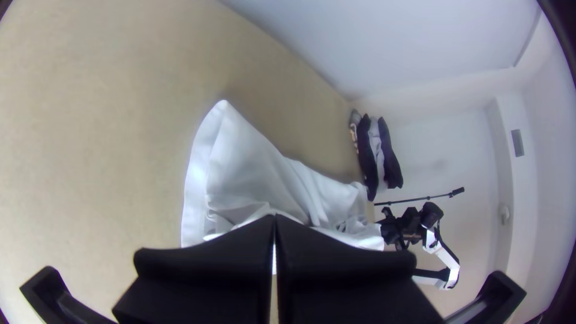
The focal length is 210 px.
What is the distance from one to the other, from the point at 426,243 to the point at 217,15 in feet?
2.43

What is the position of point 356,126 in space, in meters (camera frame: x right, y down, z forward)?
(0.306, -0.145, 0.709)

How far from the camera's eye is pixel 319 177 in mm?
405

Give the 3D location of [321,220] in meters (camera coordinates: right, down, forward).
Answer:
(0.086, 0.098, 0.358)

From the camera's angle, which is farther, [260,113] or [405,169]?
[405,169]

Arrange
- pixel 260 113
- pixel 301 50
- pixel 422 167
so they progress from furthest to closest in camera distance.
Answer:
pixel 422 167
pixel 301 50
pixel 260 113

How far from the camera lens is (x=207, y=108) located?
0.771ft

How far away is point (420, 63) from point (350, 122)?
1.724 feet

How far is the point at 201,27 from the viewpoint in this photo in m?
0.24

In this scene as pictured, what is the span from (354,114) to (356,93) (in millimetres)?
430

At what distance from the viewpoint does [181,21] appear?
0.21 metres

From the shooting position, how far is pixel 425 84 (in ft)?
2.99

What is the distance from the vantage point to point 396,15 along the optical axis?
444 millimetres

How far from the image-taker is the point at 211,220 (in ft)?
0.68

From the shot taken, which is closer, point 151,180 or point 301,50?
point 151,180

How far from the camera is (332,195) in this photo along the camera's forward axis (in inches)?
17.19

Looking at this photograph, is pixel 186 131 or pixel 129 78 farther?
pixel 186 131

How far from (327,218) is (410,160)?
1.81 metres

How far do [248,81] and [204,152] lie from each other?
15.3cm

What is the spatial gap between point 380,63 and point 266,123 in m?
0.76

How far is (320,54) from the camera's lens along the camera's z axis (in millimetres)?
694

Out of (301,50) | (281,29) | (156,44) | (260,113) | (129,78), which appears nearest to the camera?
(129,78)

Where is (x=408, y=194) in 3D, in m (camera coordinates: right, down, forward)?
(1.326, 0.274, 1.711)
